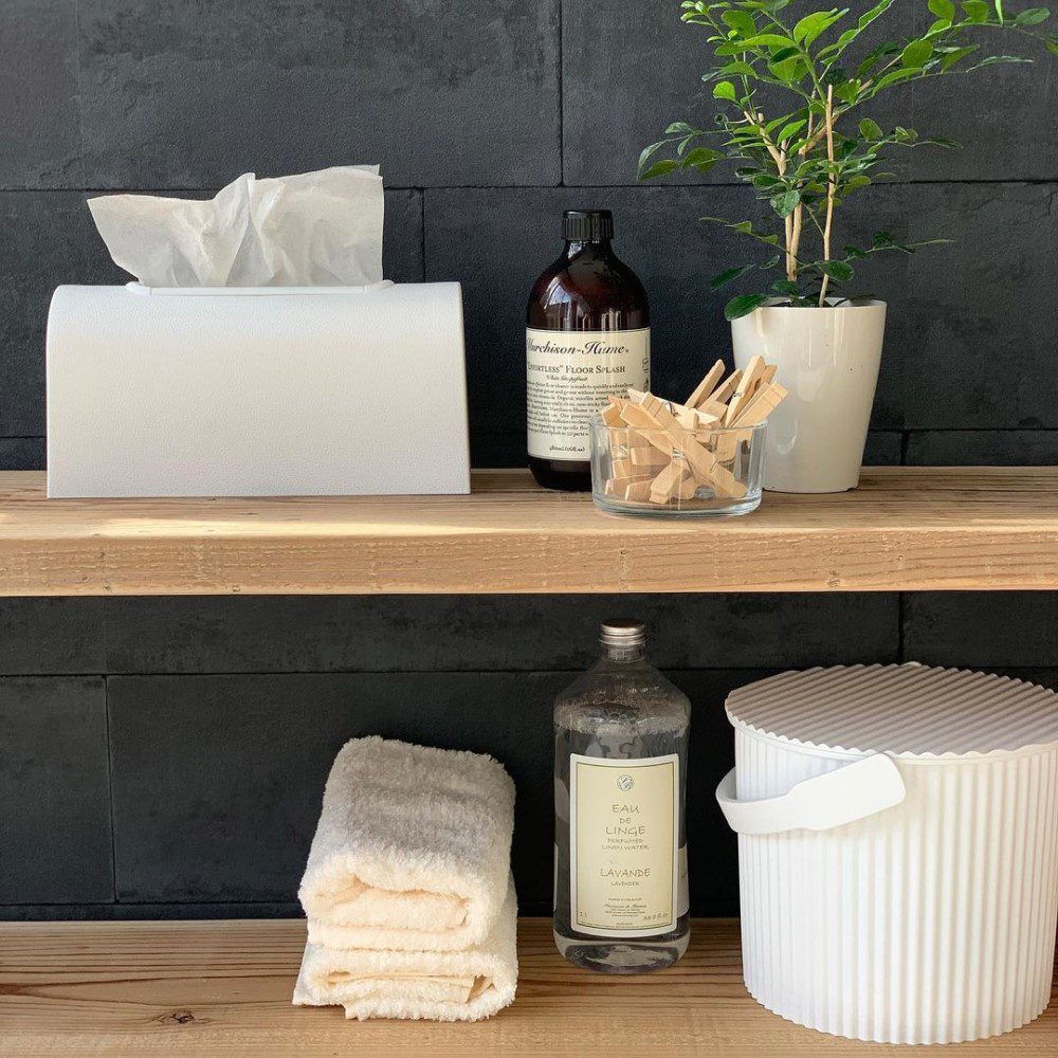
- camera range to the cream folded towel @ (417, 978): 130cm
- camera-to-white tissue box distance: 124cm
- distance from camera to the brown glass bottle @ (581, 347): 126cm
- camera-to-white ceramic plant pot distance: 126cm
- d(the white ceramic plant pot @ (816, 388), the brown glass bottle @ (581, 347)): 15cm
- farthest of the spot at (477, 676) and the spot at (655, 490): the spot at (477, 676)
